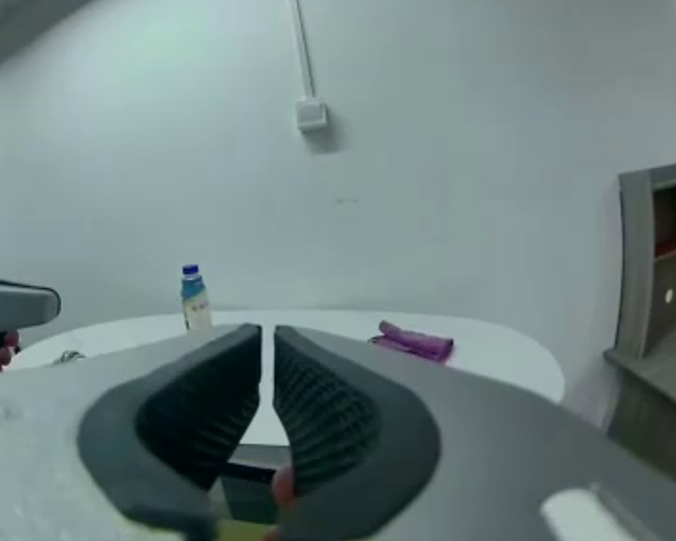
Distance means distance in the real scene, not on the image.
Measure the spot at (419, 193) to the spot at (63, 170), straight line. Approx. 143.7 centimeters.
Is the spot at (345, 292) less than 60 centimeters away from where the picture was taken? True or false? False.
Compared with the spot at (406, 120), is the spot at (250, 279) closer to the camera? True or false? False.
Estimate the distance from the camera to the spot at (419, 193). Approx. 83.2 centimeters.
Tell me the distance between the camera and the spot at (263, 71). Approx. 73.8 centimeters.
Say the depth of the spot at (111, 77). Approx. 73.6 centimeters.
